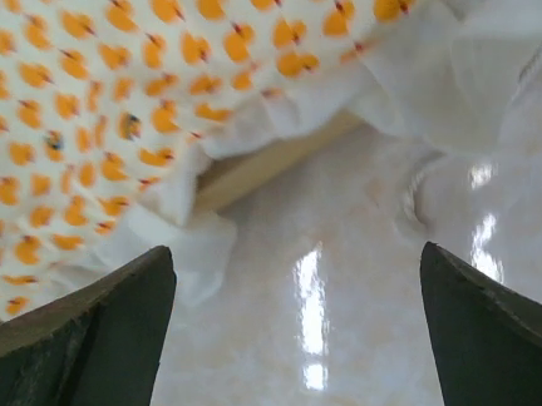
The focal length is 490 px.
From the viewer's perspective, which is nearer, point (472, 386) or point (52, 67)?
point (472, 386)

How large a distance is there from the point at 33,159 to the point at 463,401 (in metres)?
0.260

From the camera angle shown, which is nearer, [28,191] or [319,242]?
[28,191]

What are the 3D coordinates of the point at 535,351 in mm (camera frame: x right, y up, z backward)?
(42, -24, -75)

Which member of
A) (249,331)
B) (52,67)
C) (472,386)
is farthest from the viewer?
(249,331)

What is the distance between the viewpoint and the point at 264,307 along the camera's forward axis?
0.358 m

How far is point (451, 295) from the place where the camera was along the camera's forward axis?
0.114 meters

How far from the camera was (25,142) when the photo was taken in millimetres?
284

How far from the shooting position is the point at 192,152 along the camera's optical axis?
0.740 feet

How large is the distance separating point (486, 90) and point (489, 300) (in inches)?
3.72

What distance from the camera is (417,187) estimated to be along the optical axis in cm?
29.3

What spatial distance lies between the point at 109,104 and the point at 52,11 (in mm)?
52

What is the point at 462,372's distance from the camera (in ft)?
0.344

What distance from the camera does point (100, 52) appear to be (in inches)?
9.80

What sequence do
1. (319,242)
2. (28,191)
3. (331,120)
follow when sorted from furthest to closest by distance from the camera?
(319,242) > (28,191) > (331,120)

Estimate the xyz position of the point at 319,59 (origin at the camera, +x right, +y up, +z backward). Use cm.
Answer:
(1.9, 5.7, -19.4)

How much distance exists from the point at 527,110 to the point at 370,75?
0.123 meters

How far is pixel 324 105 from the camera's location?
0.648ft

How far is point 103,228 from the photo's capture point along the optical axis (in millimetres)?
264

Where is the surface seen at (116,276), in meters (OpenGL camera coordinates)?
(-0.037, -0.017, -0.121)

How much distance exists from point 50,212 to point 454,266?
221 mm

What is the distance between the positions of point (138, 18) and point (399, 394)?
0.264 meters

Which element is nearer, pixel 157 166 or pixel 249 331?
pixel 157 166
